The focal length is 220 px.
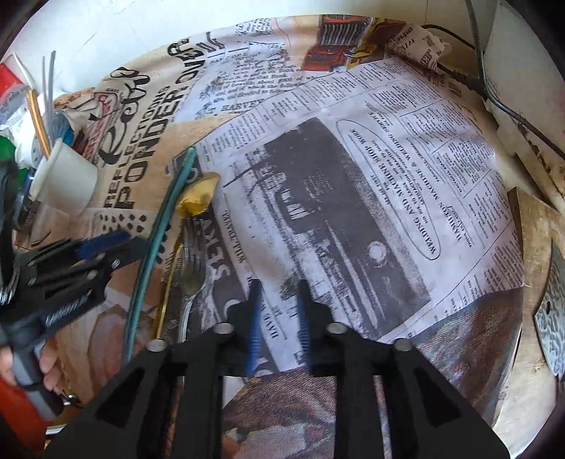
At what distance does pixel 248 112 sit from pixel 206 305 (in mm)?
181

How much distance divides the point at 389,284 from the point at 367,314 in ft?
0.080

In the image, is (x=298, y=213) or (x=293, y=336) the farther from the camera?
(x=298, y=213)

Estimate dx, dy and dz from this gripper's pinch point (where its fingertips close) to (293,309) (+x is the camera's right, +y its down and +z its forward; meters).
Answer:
(0.010, 0.012, 0.004)

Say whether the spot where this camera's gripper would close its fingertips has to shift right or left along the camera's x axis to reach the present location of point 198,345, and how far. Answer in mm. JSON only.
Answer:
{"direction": "left", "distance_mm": 30}

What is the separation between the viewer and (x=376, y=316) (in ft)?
0.395

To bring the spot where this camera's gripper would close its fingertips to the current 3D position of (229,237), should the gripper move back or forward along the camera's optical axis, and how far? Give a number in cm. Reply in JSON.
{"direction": "forward", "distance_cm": 2.7}

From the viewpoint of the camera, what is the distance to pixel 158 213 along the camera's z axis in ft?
0.570

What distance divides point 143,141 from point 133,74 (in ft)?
0.632

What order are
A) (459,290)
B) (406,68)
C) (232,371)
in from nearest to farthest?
(232,371) < (459,290) < (406,68)

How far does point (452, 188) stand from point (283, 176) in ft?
0.453

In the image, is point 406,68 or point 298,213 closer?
point 298,213

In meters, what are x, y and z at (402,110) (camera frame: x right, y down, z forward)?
(0.119, -0.116, 0.156)

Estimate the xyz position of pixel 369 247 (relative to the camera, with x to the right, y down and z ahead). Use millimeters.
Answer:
(61, 9, 133)

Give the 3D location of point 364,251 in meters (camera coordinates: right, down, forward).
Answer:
(0.057, 0.012, 0.133)

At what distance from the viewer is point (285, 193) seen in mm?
155

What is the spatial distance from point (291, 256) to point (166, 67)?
37.7 cm

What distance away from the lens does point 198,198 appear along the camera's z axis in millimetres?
166

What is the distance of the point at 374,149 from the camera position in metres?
0.150

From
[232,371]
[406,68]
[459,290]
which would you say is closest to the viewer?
[232,371]

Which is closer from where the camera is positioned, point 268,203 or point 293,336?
point 293,336

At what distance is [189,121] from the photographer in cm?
20.9

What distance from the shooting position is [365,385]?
4.9cm

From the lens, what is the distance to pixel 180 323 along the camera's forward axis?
14.6 cm

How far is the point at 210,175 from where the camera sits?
6.95 inches

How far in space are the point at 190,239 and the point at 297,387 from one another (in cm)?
13.4

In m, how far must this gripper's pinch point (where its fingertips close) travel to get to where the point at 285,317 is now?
0.018
